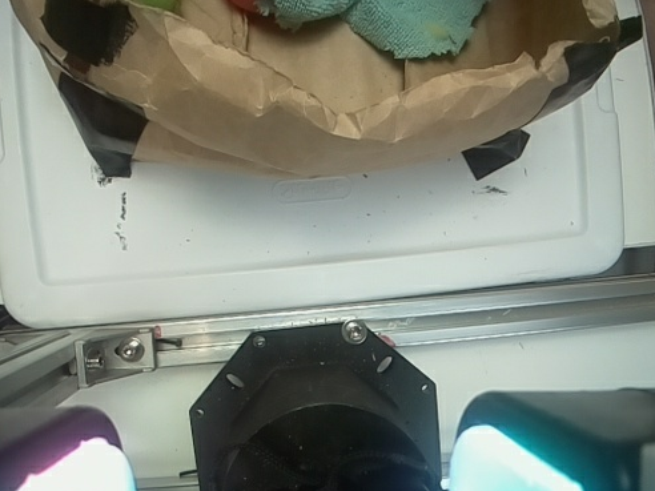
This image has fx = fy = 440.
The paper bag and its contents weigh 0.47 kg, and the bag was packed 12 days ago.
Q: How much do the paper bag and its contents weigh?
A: The paper bag and its contents weigh 0.47 kg.
Q: Distance of the aluminium rail at x=402, y=321 from the lens, in centimetres? Round it. Return JSON.
A: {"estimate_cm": 29}
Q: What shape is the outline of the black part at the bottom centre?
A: It has a flat-topped outline with angled corners, like part of an octagon.
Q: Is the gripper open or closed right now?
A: Open, with a wide gap.
Q: Tell me the distance between the camera and the white tray at x=310, y=240. Give it in centimetres. Round it. Return JSON.
A: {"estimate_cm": 28}
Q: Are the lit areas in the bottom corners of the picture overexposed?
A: Yes, they're very bright.
